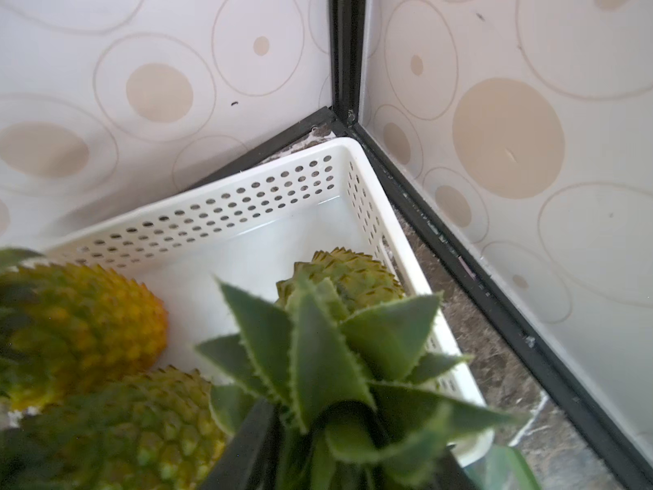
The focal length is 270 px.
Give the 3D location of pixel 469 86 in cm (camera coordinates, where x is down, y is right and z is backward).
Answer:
(-13.0, 12.5, -23.5)

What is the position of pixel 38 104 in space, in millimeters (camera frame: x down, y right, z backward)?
(-107, -235, -233)

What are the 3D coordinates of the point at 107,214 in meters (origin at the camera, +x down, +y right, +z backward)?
(-0.035, -0.263, -0.341)

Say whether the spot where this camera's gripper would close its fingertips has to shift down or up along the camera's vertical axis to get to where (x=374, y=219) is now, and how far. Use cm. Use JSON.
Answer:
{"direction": "up", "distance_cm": 7.2}

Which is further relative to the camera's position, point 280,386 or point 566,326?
point 566,326

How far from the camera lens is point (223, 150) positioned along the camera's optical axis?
0.362m

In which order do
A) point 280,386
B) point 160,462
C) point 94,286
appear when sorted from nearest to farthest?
point 280,386 → point 160,462 → point 94,286

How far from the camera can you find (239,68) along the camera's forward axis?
298 millimetres

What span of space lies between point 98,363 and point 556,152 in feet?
1.207

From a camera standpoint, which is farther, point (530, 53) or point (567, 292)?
point (567, 292)

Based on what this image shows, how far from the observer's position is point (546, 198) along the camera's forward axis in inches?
8.94

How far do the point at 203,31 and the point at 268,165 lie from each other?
0.127 metres

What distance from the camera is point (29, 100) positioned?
0.747ft

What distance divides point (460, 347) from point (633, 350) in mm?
142

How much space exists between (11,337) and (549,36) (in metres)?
0.365

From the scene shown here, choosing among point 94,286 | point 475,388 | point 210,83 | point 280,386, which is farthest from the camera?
point 210,83

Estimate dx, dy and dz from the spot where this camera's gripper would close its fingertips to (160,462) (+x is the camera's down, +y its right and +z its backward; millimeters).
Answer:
(67, -100, -67)

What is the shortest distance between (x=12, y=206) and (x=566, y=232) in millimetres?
518

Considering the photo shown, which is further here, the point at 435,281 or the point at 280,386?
the point at 435,281

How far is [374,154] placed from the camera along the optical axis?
0.384 m

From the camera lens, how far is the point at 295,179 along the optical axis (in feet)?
0.920

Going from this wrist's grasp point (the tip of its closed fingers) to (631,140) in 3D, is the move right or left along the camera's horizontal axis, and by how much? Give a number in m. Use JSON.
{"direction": "right", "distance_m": 0.181}

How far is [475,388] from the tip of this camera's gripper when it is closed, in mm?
138

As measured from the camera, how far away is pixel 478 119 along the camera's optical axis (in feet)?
0.806

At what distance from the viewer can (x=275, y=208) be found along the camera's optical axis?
30.8 centimetres

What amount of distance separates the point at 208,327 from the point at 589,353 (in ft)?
1.292

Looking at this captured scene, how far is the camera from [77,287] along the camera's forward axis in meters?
0.201
